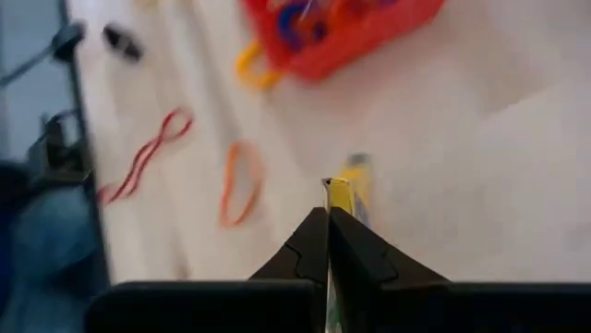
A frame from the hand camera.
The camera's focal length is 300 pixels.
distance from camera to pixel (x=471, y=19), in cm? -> 23.8 centimetres
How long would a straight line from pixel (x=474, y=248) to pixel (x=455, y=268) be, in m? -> 0.019 metres
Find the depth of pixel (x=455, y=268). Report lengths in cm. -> 21.0 centimetres
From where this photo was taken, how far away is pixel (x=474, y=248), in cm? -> 20.9 centimetres
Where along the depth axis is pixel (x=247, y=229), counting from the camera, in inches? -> 10.6 inches
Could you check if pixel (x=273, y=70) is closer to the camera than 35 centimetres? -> yes
